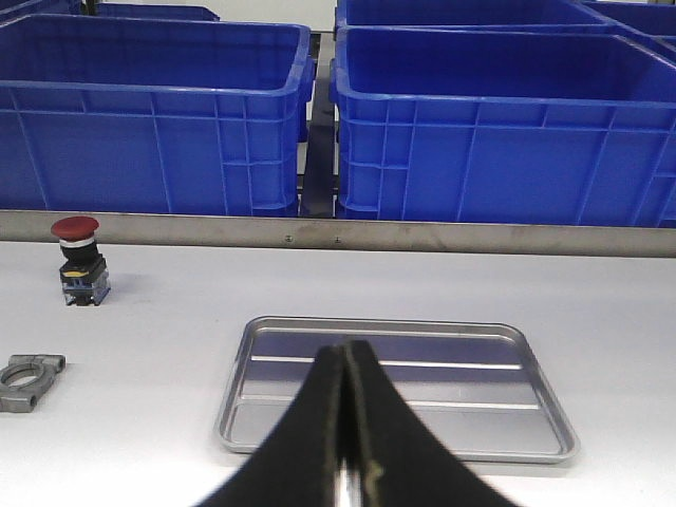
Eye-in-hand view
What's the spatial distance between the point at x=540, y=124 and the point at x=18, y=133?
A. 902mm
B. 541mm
B.

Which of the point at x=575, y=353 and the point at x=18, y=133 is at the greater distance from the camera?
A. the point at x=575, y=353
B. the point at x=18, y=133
B.

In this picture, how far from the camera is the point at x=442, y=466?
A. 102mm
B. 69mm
B.

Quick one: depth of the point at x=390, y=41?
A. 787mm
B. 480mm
A.

